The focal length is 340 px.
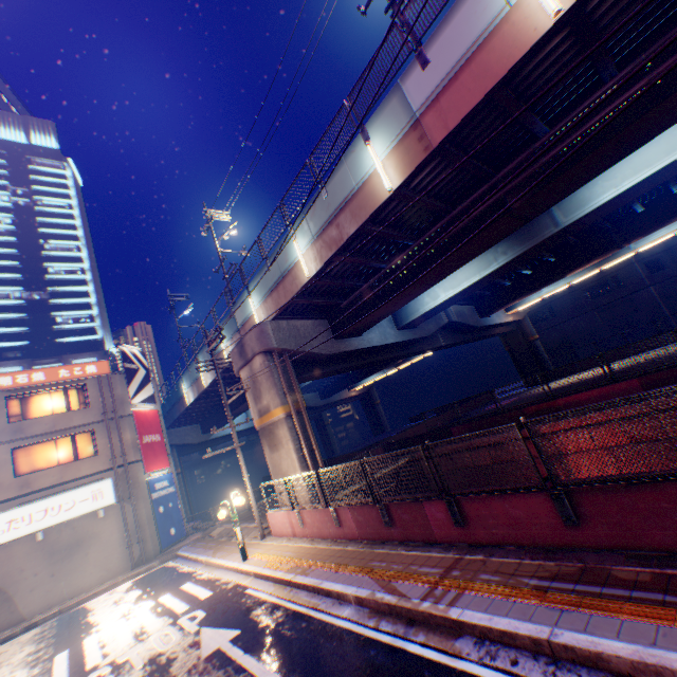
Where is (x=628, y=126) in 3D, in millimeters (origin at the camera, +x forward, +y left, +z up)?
(8844, -7586, 5541)

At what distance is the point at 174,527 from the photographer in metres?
22.3

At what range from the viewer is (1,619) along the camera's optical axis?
52.2 ft

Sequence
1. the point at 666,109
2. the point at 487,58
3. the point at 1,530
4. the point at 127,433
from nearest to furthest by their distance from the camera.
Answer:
1. the point at 487,58
2. the point at 666,109
3. the point at 1,530
4. the point at 127,433

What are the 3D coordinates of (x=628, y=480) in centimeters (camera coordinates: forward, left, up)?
(495, -425, -208)

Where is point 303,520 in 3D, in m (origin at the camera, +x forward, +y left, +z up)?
(12.42, 1.30, -6.70)

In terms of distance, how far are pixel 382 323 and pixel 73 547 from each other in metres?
21.3

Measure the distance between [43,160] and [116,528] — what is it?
62.1 m

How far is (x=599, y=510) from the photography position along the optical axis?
5.45m

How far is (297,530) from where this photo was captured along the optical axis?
42.0 ft

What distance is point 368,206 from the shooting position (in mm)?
11266

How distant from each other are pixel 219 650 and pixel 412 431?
24.4 m

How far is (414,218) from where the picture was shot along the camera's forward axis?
12719 millimetres

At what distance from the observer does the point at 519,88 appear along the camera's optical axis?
8664 millimetres

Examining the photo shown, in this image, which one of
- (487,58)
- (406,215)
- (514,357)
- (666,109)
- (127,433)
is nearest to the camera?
(487,58)

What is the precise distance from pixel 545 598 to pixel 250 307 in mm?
16414

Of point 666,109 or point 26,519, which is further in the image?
point 26,519

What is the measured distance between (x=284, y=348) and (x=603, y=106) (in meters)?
14.0

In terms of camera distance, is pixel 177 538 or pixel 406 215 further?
pixel 177 538

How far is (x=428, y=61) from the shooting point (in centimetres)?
904

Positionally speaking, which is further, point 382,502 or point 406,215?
point 406,215

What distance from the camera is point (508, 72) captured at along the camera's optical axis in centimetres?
773

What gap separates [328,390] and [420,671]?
42.1 meters
